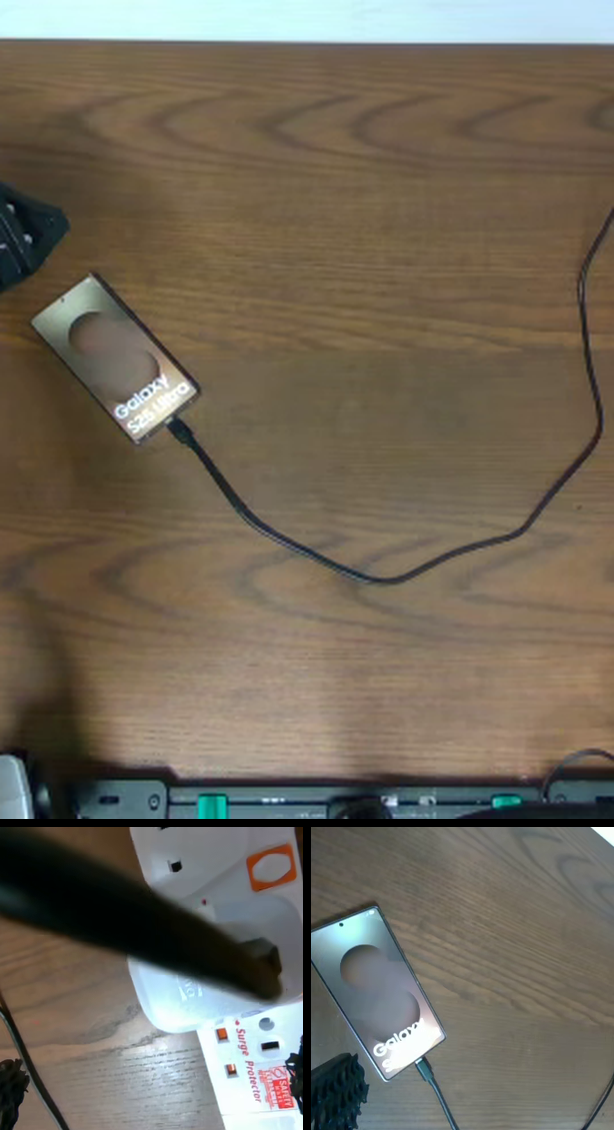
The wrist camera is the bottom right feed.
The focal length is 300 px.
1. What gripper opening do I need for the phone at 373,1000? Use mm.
Just about 76 mm.
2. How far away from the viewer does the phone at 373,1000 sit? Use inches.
Estimated at 11.5 in.
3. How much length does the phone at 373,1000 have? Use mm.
close to 163 mm
